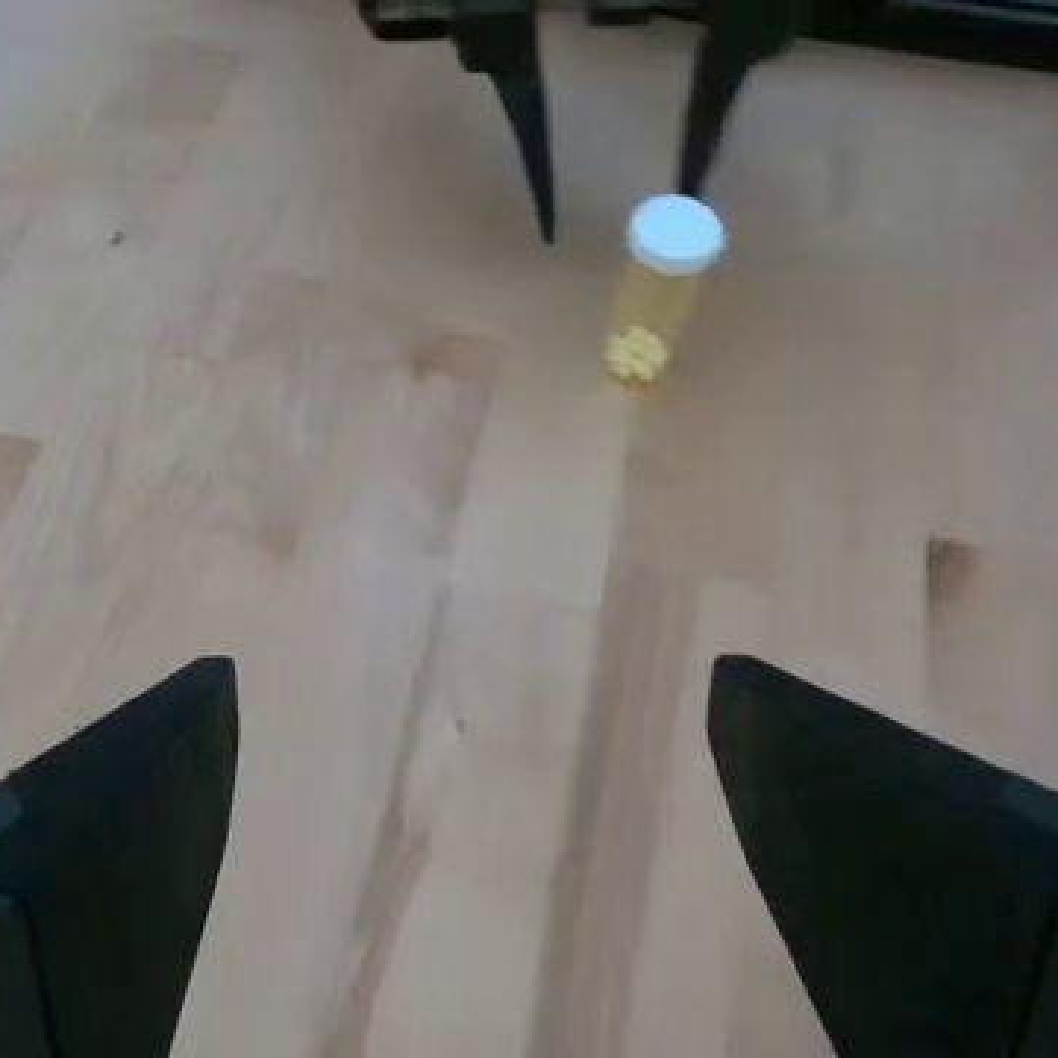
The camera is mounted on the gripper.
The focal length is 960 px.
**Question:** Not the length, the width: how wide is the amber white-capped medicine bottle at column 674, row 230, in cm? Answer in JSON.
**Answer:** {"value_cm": 2.3}

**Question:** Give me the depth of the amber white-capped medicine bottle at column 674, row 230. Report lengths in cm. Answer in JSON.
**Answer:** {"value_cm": 27.3}

